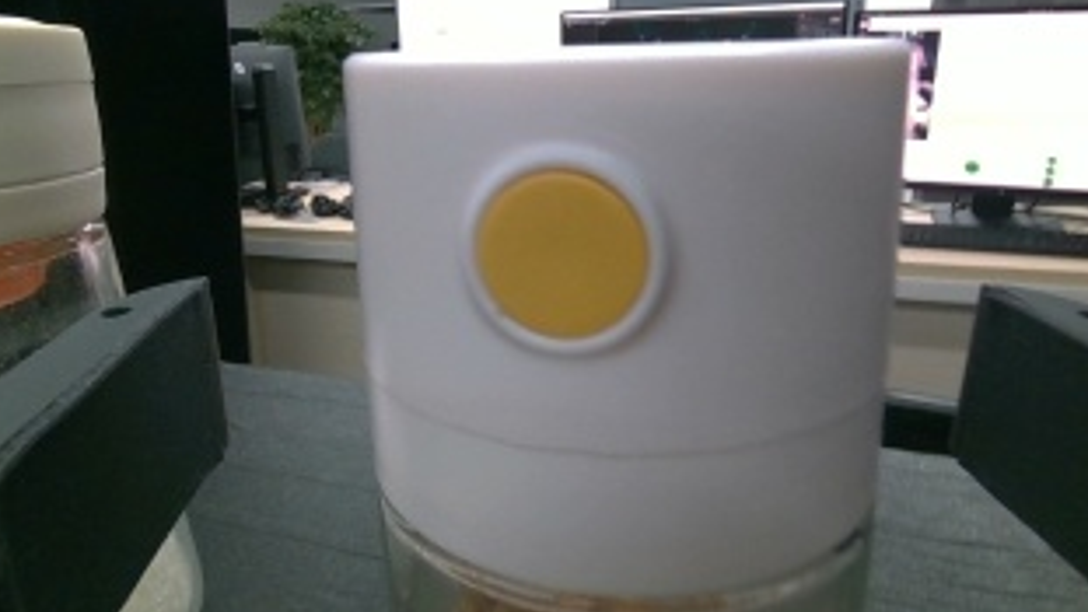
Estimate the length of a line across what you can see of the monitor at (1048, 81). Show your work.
Physical size ≈ 34.3 cm
Endpoints: (1047, 11), (1051, 196)
Apparent size = √((1051 − 1047)² + (196 − 11)²) = 185 px
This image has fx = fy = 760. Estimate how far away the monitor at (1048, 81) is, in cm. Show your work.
Depth = focal length × physical size ÷ apparent size = 760 × 34.3 ÷ 185 = 140.9 cm
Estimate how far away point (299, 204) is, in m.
1.849
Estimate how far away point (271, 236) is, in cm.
162.1
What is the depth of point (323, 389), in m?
0.335
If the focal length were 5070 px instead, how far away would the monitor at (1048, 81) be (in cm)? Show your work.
Depth = focal length × physical size ÷ apparent size = 5070 × 34.3 ÷ 185 = 940.0 cm
